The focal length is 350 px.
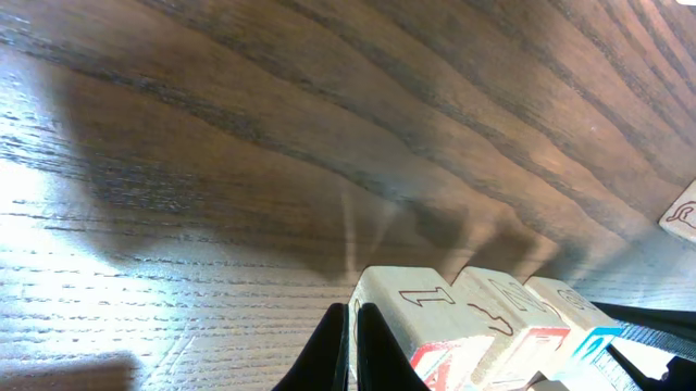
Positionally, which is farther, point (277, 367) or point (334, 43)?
point (277, 367)

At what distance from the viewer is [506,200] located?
4.77 inches

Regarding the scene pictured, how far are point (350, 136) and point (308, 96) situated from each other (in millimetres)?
14

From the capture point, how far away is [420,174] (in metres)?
0.099

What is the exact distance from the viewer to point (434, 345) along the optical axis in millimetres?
87

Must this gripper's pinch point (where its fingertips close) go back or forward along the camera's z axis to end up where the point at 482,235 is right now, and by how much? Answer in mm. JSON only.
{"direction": "forward", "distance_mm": 30}

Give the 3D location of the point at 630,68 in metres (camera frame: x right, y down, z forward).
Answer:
(0.092, -0.042, 0.115)

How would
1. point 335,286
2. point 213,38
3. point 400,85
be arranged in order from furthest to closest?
point 335,286, point 400,85, point 213,38

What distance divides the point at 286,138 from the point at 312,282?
45mm

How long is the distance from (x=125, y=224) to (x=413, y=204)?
0.072 meters

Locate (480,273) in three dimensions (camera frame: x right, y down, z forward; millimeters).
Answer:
(47, 28, 129)

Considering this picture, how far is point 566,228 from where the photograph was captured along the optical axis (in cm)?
14.8

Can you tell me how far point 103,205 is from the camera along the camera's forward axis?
0.225 feet

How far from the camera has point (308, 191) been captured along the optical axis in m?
0.086

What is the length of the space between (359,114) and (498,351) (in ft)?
0.274

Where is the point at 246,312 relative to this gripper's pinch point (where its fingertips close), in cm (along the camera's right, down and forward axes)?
(-2.8, -0.2, 0.2)

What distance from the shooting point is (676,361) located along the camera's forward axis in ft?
0.586

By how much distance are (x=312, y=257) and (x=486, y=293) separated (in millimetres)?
63

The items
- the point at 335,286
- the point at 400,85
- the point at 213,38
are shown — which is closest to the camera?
the point at 213,38

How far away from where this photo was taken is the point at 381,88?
0.081 metres

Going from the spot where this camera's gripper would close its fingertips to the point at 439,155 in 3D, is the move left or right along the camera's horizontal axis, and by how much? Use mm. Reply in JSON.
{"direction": "right", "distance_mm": 26}

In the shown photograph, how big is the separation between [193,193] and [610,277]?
22.2 centimetres

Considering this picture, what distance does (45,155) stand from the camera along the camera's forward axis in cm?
6.1

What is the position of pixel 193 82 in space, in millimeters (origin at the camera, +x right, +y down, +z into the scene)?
(-29, -21, 64)

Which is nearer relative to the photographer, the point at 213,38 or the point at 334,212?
the point at 213,38

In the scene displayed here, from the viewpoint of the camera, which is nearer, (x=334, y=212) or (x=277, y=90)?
(x=277, y=90)

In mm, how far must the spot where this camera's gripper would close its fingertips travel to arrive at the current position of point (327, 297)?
14
